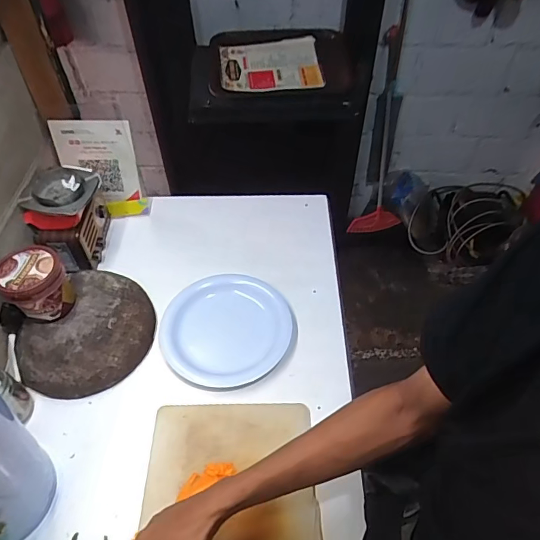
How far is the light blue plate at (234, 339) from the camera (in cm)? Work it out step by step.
Edge pixels: (158, 333), (294, 334)
Real span ≈ 23.6 cm
Span in the image = √((294 − 158)² + (334 − 333)²) = 136 px
Focal length ≈ 440 px
Depth = focal length × real span / span in the image = 440 × 23.6 / 136 = 76.4 cm
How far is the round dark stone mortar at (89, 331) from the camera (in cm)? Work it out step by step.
Edge pixels: (16, 334), (154, 334)
Real span ≈ 23.1 cm
Span in the image = 154 − 16 = 138 px
Depth = focal length × real span / span in the image = 440 × 23.1 / 138 = 73.7 cm
